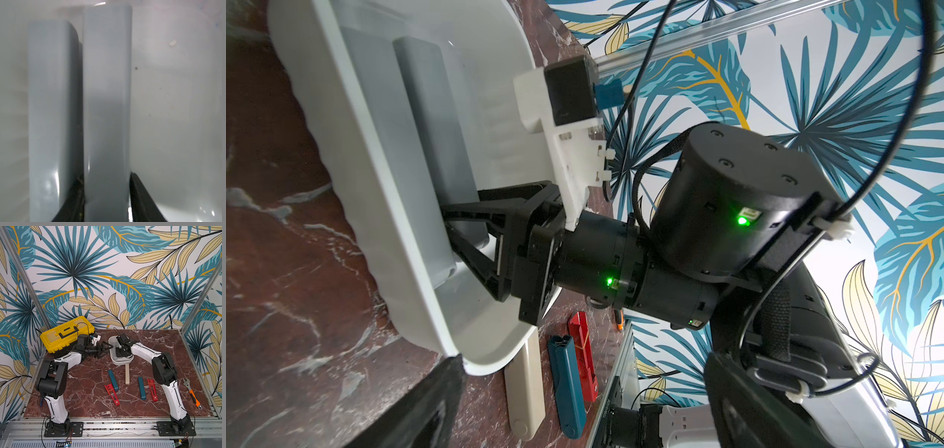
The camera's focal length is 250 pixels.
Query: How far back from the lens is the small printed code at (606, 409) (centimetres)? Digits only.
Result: 53.3
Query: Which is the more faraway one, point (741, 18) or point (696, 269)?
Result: point (741, 18)
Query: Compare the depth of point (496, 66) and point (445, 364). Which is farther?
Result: point (496, 66)
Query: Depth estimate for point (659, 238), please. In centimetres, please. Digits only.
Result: 14.8
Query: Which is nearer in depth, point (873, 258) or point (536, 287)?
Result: point (536, 287)
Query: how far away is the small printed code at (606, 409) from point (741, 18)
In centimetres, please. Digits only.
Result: 86.2
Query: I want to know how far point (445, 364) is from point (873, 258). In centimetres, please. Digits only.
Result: 86.2
